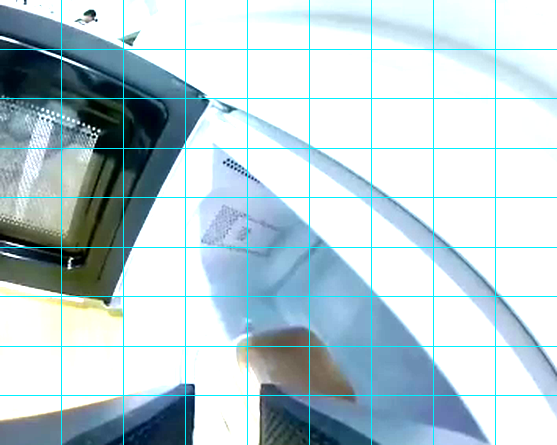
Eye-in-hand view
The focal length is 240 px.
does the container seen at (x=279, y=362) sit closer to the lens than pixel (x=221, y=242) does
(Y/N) Y
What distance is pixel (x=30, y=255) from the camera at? 14.9 centimetres
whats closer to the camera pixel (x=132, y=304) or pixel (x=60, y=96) pixel (x=60, y=96)
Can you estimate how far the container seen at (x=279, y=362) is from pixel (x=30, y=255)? 25.9 centimetres
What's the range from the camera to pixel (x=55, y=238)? 16.5 centimetres
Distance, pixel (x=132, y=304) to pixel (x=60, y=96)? 20.1 centimetres
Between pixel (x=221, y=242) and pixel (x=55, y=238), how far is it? 19.5 centimetres
